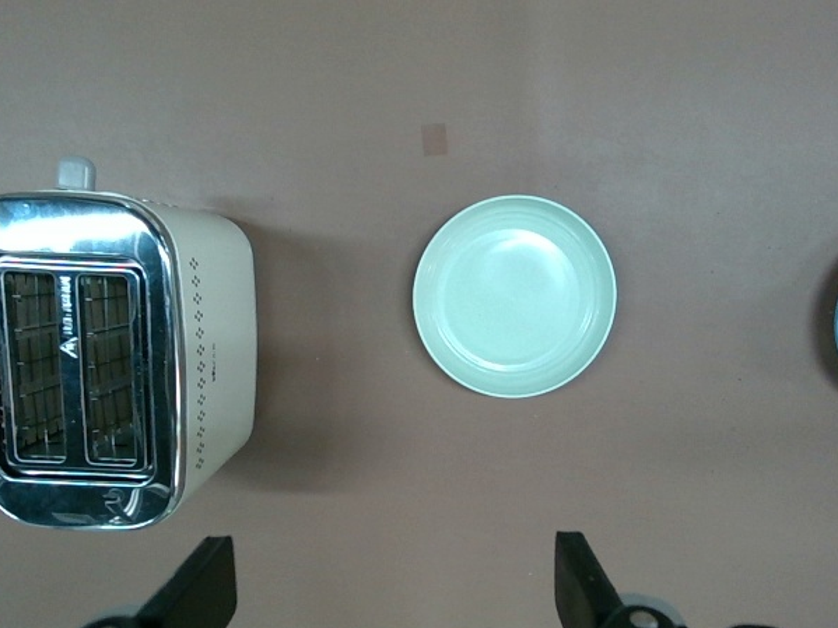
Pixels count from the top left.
Question: In this wrist-cam shot, should you move up or down to point straight at the mint-green plate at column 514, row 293?
Answer: up

Question: Compute the lateral displacement of the mint-green plate from the center of the fingertips.
Answer: right 9.2 cm

Question: What is the forward (approach-axis) distance from the jaw tips to the toaster?
Answer: around 24.5 cm

Question: Lateral offset, tool tip to the toaster?
Answer: left 22.6 cm

Question: Tell me how much farther the gripper must advance to line up with the mint-green plate.
Answer: around 39.0 cm

